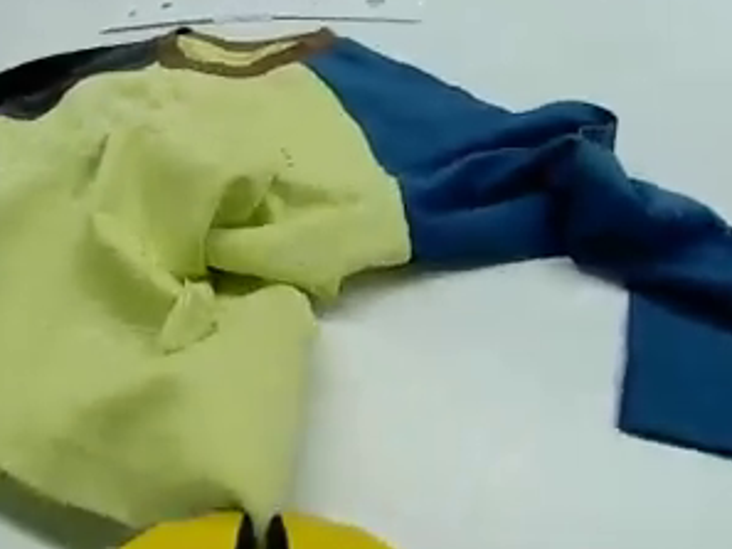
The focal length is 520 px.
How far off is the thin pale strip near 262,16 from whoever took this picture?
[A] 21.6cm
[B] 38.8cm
B
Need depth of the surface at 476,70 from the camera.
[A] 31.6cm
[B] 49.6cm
A
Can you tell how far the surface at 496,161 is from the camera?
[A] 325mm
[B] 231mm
B
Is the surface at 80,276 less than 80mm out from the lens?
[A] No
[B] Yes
A
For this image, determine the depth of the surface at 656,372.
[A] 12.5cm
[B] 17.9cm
B
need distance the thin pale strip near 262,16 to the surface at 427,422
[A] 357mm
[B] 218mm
A
